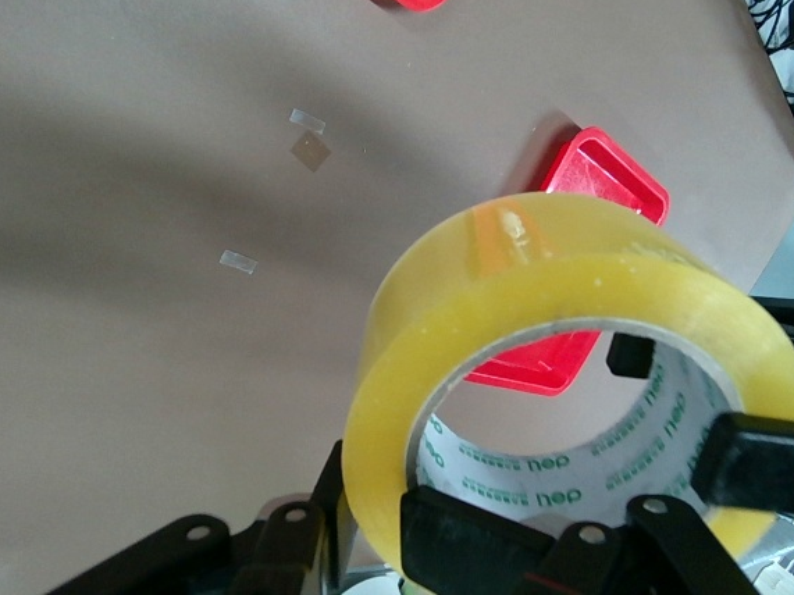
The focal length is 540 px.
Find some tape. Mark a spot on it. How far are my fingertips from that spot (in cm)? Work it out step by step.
Where the fingertips would meet: pixel (384, 471), depth ≈ 16.4 cm
Tape: pixel (520, 269), depth ≈ 10.4 cm
Ahead = object depth - fingertip depth = 10.4 - 16.4 = -6.0 cm
Right of the fingertips ≈ 3.0 cm
Down from the fingertips ≈ -6.2 cm
Distance = √(ahead² + right² + down²) = √((-6.0)² + 3.0² + (-6.2)²) = 9.1 cm
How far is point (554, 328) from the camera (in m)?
0.11
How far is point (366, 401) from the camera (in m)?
0.12
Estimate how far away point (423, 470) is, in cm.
13.5
